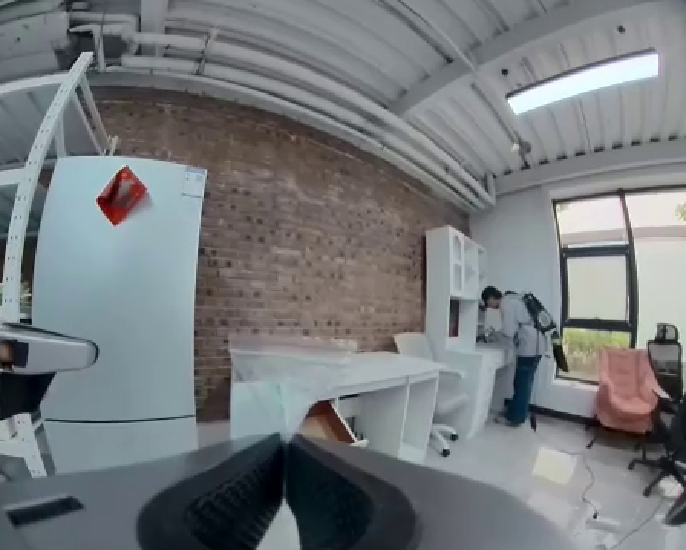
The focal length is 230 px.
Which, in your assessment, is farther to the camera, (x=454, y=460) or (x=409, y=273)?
(x=409, y=273)

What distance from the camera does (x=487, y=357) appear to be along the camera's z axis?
1.871m

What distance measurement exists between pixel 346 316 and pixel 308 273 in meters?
0.456

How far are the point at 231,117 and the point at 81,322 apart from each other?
160.6cm

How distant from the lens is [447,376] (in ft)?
6.472

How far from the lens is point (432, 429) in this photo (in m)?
1.687

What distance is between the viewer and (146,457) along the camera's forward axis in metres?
0.412

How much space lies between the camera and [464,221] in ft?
10.831

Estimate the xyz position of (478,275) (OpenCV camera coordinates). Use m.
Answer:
(1.577, -0.043, 2.650)

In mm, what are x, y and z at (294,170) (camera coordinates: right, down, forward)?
(-323, -766, 1640)

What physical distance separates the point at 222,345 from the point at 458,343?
2.203 meters

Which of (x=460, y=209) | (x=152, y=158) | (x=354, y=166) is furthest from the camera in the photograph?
(x=460, y=209)

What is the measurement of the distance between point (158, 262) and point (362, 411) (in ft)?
5.111

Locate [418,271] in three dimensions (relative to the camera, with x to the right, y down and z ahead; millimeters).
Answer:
(771, -42, 2410)

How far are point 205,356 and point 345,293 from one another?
1086mm

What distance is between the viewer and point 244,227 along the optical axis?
1.354m

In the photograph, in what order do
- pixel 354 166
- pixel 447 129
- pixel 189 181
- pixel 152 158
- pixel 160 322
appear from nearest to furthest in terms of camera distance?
pixel 160 322
pixel 189 181
pixel 152 158
pixel 354 166
pixel 447 129

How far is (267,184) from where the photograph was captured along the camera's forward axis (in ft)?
4.893

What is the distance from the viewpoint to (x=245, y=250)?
134.0 centimetres

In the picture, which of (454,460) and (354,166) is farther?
(354,166)

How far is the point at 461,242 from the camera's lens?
2.407 metres

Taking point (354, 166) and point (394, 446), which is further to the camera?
point (354, 166)

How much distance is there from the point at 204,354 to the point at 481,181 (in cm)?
379.7
